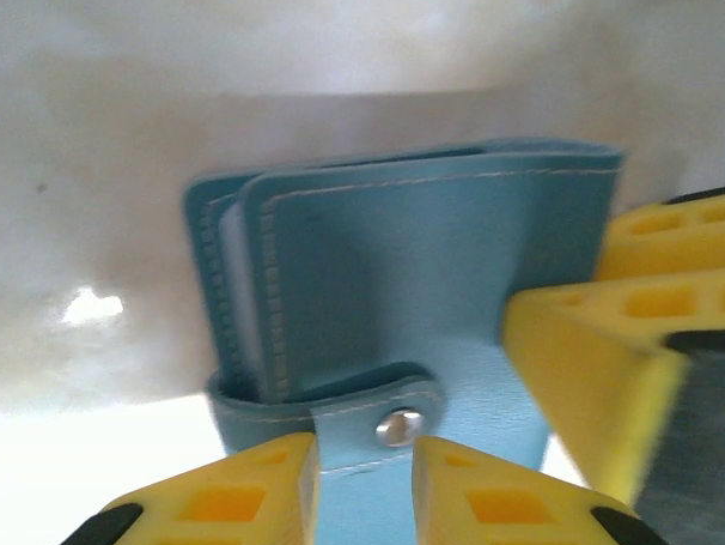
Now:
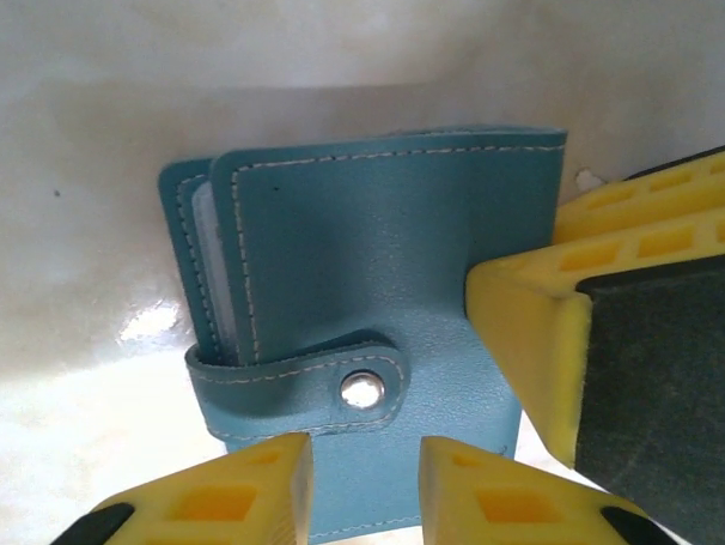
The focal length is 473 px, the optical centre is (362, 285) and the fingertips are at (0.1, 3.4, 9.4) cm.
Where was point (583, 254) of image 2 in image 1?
[653, 297]
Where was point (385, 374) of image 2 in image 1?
[424, 406]
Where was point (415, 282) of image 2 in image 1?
[454, 311]
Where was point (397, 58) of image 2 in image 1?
[448, 63]
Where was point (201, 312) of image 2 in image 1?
[224, 341]
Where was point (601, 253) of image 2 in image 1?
[675, 299]
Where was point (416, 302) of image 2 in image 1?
[454, 331]
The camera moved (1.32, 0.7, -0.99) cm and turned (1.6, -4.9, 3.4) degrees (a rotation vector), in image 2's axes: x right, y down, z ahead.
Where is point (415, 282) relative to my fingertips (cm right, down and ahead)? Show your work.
Same point in image 1: (454, 311)
Lens distortion: small
Corrected for the turn = (454, 311) rotated by (-1.6, 4.9, -3.4) degrees = (499, 318)
Shift in x = 499 − 415 = 84 px
Pixels from centre = 499 − 362 = 137 px
Depth = (focal length × move right − pixels from centre × move ahead) / shift = (473 × 1.32 − 137 × (-0.99)) / 84 = (624.36 − (-135.63)) / 84 = 759.99 / 84 = 9.0 cm
Right of the camera = (x − centre x) × depth / focal length = (415 − 362) × 9.0 / 473 = 1.0 cm
Down from the camera = (y − centre y) × depth / focal length = (282 − 285) × 9.0 / 473 = -0.1 cm
Offset = (right, down, depth) − fingertips = (1.0, -0.1, 9.0) − (0.1, 3.4, 9.4) = (0.9, -3.5, -0.4) cm
Would the fingertips close on that exact spot? no
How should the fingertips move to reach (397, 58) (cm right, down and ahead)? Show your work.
Same point in image 1: (448, 63)
Lens distortion: small
Corrected for the turn = (448, 63) rotated by (-1.6, 4.9, -3.4) degrees = (476, 69)
Shift in x = 476 − 397 = 79 px
Pixels from centre = 476 − 362 = 114 px
Depth = (focal length × move right − pixels from centre × move ahead) / shift = (473 × 1.32 − 114 × (-0.99)) / 79 = (624.36 − (-112.86)) / 79 = 737.22 / 79 = 9.3 cm
Right of the camera = (x − centre x) × depth / focal length = (397 − 362) × 9.3 / 473 = 0.7 cm
Down from the camera = (y − centre y) × depth / focal length = (58 − 285) × 9.3 / 473 = -4.5 cm
Offset = (right, down, depth) − fingertips = (0.7, -4.5, 9.3) − (0.1, 3.4, 9.4) = (0.6, -7.9, -0.1) cm
Would the fingertips close on that exact spot? no
